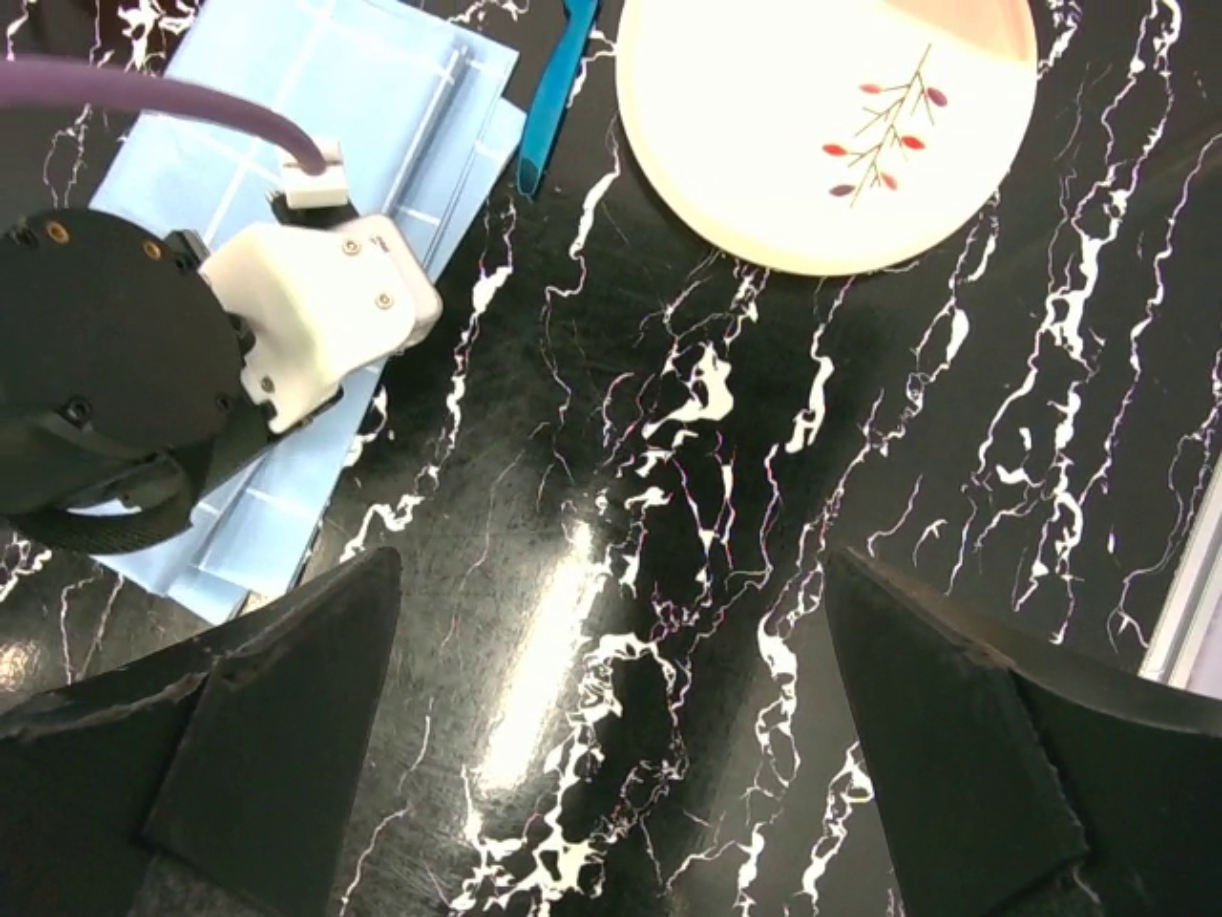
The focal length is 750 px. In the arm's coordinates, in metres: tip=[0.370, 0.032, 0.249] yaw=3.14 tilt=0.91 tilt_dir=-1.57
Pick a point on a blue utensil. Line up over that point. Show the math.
Blue utensil: pixel (554, 96)
Spot straight below the gripper: (616, 524)
Offset right in the image ≈ -0.030 m
Offset up in the image ≈ 0.220 m
Image right, in the arm's axes = (cos(yaw), sin(yaw)) = (cos(3.14), sin(3.14)) = (-1.000, 0.002)
Image up, in the arm's axes = (-sin(yaw), cos(yaw)) = (-0.002, -1.000)
Move = offset right × image right + offset up × image up = -0.030 × (-1.000, 0.002) + 0.220 × (-0.002, -1.000) = (0.030, -0.220) m
New position = tip + move = (0.370, 0.032) + (0.030, -0.220) = (0.400, -0.188) m
Distance to move = √(0.030² + (-0.220)²) = 0.222 m
Lined up to begin with (within 0.02 m)? 0.222 ≥ 0.02, so no
